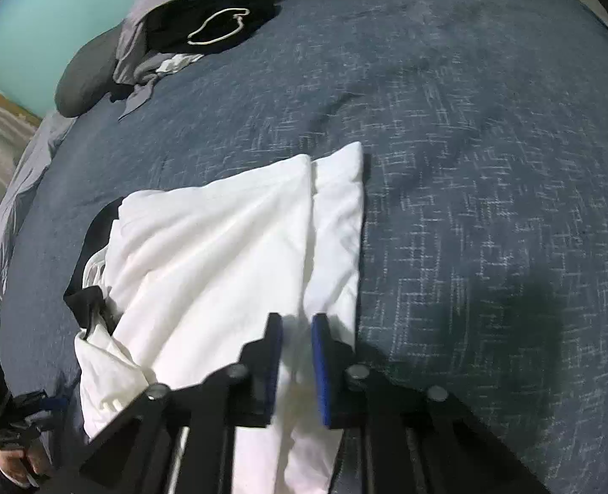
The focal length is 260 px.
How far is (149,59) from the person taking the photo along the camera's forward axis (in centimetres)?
37.9

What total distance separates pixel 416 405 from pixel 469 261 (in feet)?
0.275

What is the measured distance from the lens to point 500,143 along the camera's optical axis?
0.126 m

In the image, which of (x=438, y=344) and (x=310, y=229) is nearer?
(x=438, y=344)

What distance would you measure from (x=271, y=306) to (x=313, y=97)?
0.176 m

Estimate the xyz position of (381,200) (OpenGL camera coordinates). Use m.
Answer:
(0.045, 0.027, -0.145)

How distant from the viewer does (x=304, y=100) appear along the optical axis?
7.93 inches

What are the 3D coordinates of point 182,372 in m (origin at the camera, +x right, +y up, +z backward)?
(-0.074, -0.077, -0.133)

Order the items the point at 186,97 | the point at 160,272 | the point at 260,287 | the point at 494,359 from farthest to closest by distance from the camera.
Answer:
the point at 186,97
the point at 160,272
the point at 260,287
the point at 494,359

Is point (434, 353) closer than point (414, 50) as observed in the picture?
Yes

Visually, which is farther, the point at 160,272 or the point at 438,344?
the point at 160,272

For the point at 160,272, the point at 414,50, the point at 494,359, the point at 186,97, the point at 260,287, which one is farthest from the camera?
the point at 186,97

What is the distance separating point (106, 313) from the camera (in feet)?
0.558

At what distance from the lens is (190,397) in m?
0.067

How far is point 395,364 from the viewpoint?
0.366ft

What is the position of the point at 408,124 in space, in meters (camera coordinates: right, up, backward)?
(0.073, 0.085, -0.156)

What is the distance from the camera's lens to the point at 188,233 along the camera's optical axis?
0.527 ft

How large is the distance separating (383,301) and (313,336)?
0.040m

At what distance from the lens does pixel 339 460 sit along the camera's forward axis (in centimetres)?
9.9

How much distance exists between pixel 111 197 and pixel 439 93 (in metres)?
0.388

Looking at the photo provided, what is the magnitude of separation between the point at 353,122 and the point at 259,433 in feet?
0.677

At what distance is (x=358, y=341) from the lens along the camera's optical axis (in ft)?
0.400

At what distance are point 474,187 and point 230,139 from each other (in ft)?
0.655
